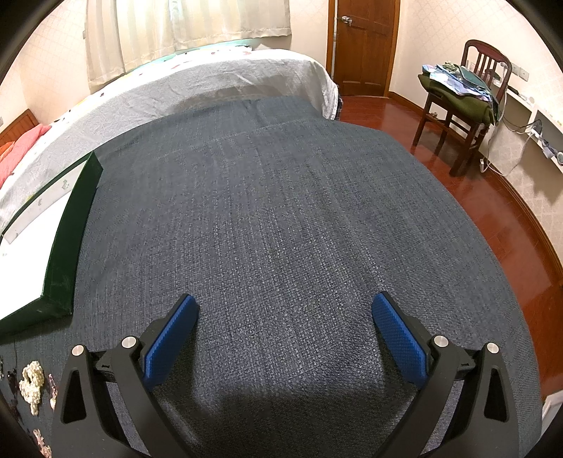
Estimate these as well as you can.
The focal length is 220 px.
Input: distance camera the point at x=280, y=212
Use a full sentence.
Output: The point at x=280, y=212 has a depth from the camera of 155 millimeters.
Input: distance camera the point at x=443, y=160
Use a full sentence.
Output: The point at x=443, y=160 has a depth from the camera of 1155 millimeters.
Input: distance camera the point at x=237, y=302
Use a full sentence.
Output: The point at x=237, y=302 has a depth from the camera of 115 millimeters.
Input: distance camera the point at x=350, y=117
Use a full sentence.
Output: The point at x=350, y=117 has a depth from the camera of 1424 millimeters.
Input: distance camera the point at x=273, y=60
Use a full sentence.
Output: The point at x=273, y=60 has a depth from the camera of 321 millimeters.
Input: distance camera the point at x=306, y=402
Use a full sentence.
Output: The point at x=306, y=402 has a depth from the camera of 81 millimeters.
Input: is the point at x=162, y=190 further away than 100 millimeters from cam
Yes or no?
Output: yes
